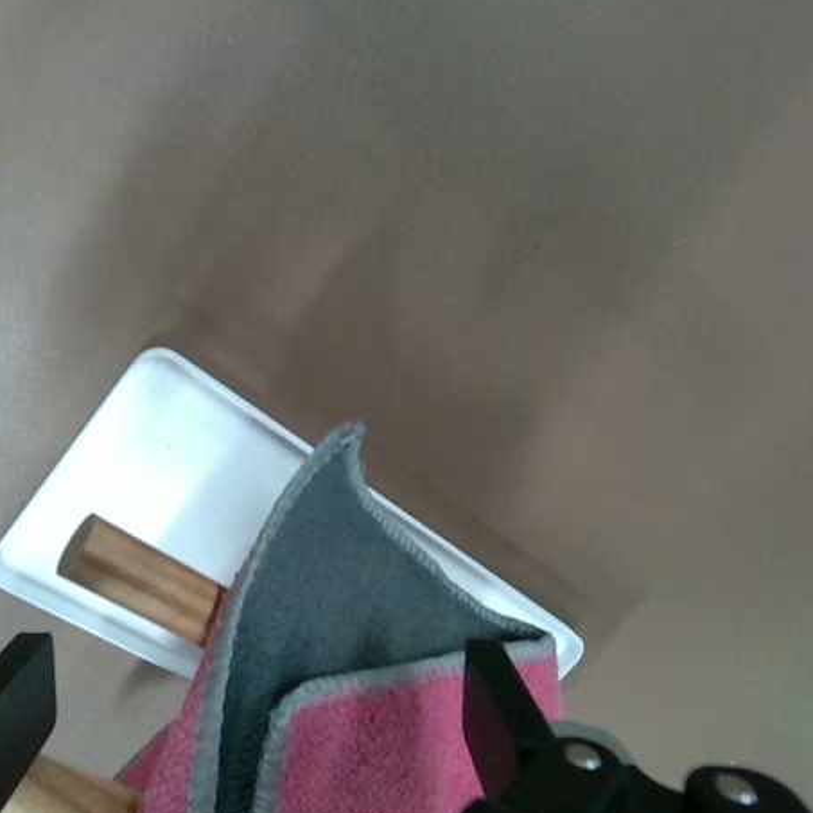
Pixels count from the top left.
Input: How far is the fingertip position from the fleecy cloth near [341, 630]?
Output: 0.022 meters away.
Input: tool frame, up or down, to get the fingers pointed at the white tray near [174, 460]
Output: Move up.
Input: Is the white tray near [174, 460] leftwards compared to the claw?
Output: yes
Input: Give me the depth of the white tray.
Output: Estimated at 0.250 meters.
